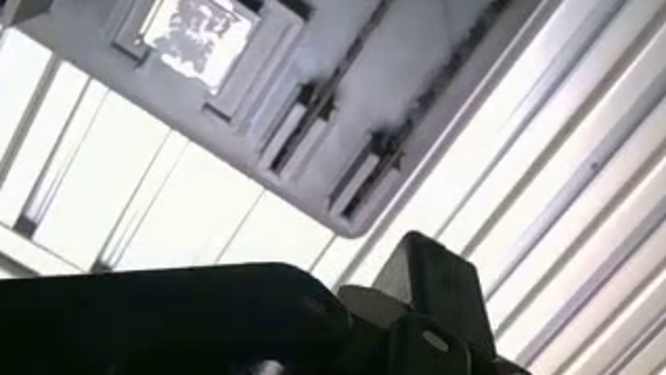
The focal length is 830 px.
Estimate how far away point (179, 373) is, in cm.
9.5
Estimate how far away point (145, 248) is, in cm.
39.2
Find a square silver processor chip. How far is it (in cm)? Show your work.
Position in the image: (200, 30)
Endpoints: (156, 2), (238, 57)
Size in the image = sqrt((238 - 156)**2 + (57 - 2)**2) = 99 px
True size ~ 3.7 cm
Distance from the camera = focal length * true size / size in the image = 830 * 3.7 / 99 = 31.0 cm
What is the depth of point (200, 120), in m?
0.35
